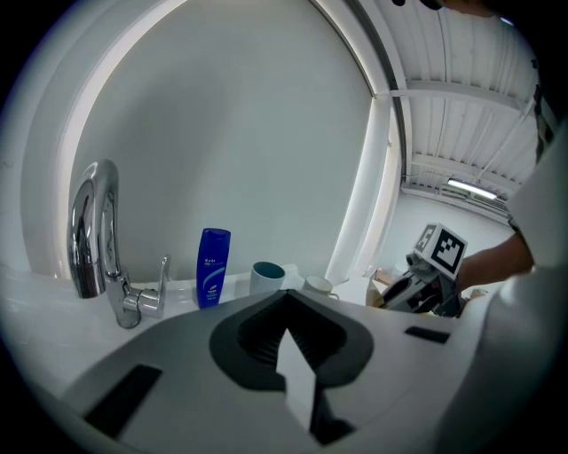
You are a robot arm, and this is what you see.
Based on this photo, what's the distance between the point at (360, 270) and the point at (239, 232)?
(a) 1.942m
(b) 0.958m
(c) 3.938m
a
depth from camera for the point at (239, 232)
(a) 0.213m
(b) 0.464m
b
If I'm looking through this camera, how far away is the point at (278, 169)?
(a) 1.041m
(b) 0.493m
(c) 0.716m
b
